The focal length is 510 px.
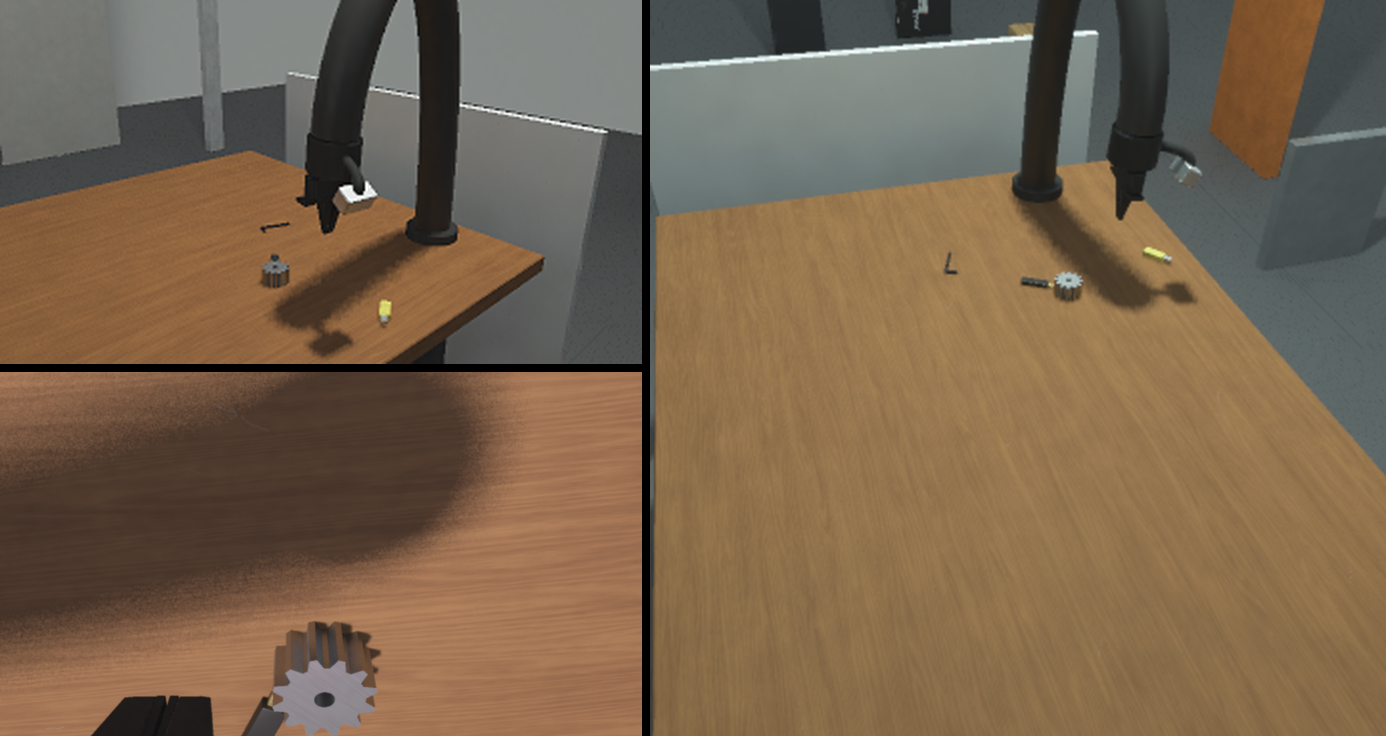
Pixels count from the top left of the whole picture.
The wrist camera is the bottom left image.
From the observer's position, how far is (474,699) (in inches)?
9.29

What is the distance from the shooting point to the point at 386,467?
0.177 meters

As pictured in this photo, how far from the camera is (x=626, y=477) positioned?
0.183m

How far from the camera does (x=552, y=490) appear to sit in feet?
0.605

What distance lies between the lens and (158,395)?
0.530 feet

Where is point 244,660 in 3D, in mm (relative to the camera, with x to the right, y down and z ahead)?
(-33, 45, 218)

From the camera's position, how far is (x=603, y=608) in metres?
0.213

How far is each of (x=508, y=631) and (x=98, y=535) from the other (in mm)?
167

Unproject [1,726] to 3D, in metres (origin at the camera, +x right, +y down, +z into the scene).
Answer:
(-0.147, 0.080, 0.233)

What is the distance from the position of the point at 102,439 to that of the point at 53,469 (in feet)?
0.071

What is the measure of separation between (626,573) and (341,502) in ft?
0.386

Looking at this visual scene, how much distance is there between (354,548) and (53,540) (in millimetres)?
111

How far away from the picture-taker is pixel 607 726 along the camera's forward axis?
249mm

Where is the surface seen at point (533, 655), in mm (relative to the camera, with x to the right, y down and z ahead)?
(92, 44, 224)

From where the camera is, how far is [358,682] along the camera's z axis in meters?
0.196

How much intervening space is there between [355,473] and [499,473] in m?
0.050

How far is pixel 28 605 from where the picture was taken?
20.0cm
